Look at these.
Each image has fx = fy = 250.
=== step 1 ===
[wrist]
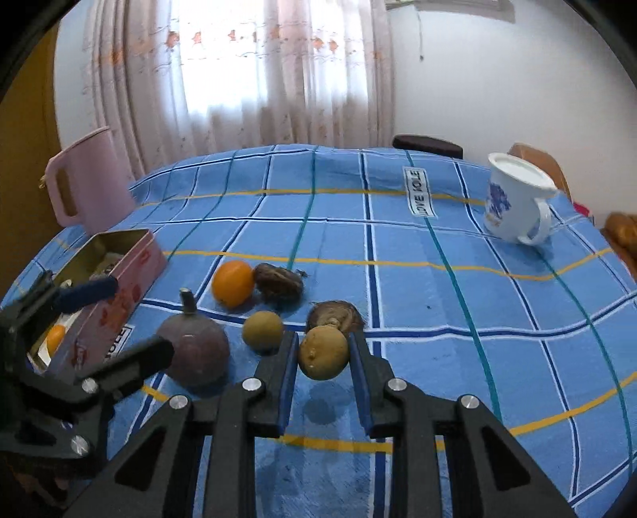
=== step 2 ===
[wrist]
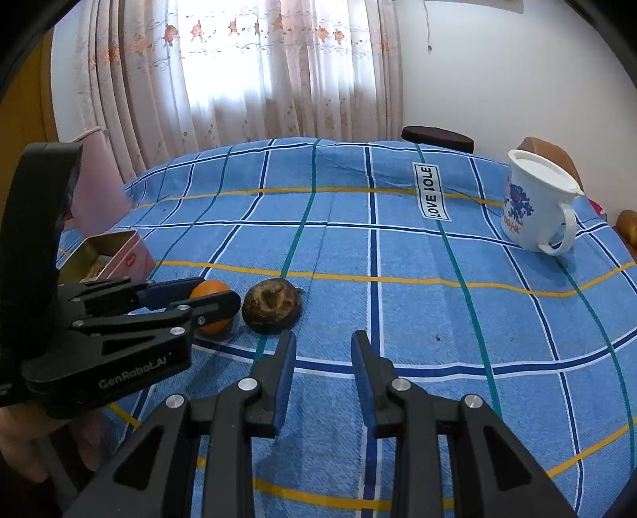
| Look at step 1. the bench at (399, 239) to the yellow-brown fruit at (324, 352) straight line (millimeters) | 181 |
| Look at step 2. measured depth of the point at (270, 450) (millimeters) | 105 |
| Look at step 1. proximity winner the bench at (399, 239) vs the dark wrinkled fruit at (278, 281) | dark wrinkled fruit |
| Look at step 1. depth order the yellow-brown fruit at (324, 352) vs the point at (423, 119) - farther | point at (423, 119) |
